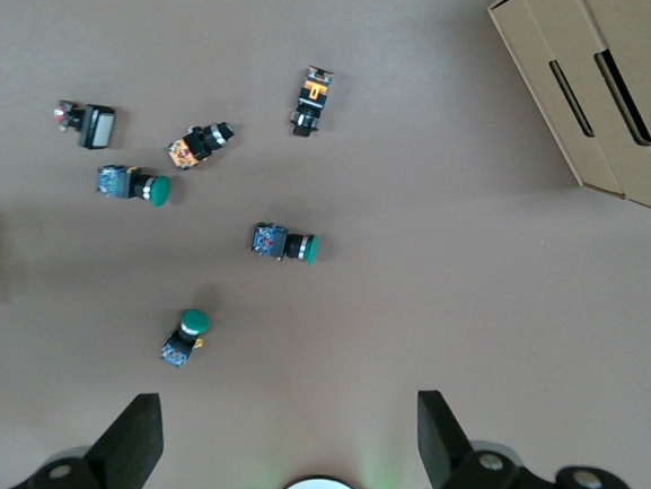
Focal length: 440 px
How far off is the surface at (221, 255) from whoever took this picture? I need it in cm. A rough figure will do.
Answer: Depth: 57 centimeters.
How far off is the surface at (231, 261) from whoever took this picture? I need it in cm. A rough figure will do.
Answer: Depth: 58 centimeters.
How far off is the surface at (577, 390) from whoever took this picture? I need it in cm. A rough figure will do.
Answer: Depth: 63 centimeters.
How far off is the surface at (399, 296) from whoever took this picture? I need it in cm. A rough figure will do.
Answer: Depth: 59 centimeters.
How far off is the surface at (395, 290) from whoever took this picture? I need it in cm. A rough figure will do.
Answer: Depth: 59 centimeters.
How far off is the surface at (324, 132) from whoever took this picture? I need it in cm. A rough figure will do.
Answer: Depth: 52 centimeters.
